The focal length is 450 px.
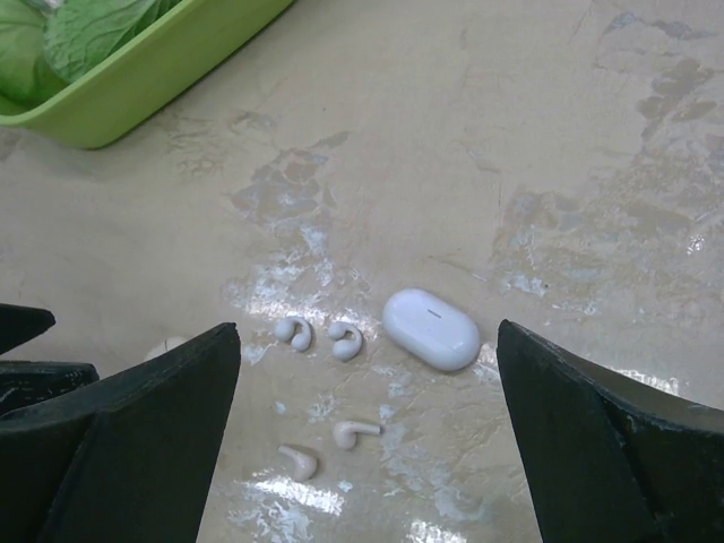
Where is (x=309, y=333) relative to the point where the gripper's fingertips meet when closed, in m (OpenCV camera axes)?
(-0.043, 0.022, 0.173)

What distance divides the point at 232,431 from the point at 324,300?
0.12 metres

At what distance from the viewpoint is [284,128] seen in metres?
0.40

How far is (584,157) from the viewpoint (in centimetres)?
31.6

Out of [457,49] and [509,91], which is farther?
[457,49]

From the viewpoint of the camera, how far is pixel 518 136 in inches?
13.19

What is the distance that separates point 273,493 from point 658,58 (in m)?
0.42

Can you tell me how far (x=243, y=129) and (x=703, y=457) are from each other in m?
0.42

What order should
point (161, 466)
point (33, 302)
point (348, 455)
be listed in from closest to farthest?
point (161, 466), point (348, 455), point (33, 302)

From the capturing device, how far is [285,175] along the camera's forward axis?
0.38m

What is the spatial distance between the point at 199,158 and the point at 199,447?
13.96 inches

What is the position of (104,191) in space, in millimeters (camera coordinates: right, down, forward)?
(-260, -85, 430)

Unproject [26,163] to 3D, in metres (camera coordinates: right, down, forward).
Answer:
(-0.372, -0.124, 0.475)

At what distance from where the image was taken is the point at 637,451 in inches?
2.77

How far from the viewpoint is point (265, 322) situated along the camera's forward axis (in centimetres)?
34.0

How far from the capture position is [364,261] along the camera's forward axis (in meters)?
0.34

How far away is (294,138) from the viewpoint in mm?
390

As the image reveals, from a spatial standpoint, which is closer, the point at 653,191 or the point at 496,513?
the point at 496,513

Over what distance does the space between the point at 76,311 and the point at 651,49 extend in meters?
0.52

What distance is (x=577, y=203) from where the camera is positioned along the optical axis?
308 millimetres

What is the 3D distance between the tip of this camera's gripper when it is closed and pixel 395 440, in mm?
166

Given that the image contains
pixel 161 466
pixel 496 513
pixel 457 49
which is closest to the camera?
pixel 161 466

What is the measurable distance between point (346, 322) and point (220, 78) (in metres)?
0.29

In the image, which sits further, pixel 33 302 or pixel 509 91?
pixel 33 302

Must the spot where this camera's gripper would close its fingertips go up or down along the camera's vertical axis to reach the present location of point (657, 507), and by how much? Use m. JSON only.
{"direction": "down", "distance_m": 0.017}

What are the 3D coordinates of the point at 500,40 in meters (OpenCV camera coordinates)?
(0.108, -0.198, 0.367)

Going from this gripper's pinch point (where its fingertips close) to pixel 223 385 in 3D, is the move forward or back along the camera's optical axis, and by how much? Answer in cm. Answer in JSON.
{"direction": "back", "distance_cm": 1.8}
